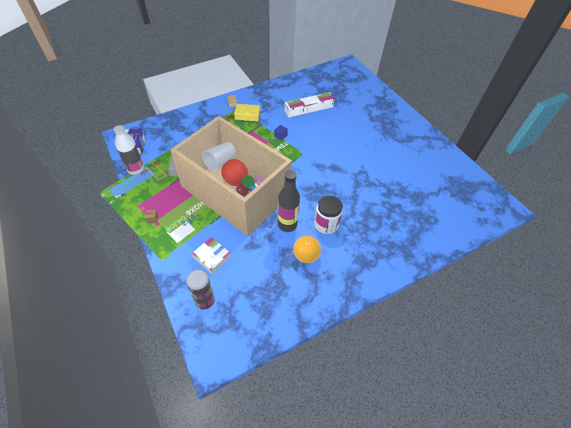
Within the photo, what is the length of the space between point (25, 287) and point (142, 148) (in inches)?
25.65

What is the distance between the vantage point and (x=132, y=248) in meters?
2.005

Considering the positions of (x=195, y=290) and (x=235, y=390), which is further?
(x=235, y=390)

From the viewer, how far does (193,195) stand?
1.214 metres

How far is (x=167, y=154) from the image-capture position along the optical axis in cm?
131.8

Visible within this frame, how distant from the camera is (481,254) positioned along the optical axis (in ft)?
6.757

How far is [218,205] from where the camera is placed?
1129mm

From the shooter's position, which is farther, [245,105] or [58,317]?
[245,105]

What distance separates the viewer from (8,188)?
3.048 ft

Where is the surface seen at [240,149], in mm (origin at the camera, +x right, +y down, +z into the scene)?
(-145, -210, 1210)

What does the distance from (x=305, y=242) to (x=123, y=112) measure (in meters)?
2.161

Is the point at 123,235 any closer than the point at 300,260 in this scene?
No

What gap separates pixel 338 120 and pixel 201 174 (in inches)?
24.97

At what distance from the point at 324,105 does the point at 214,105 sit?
1.429 ft

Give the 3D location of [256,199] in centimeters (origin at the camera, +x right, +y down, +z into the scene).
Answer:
(-8.1, -4.1, 103.9)

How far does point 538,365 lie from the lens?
1.738m

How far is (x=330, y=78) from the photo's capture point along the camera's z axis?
1.602 m
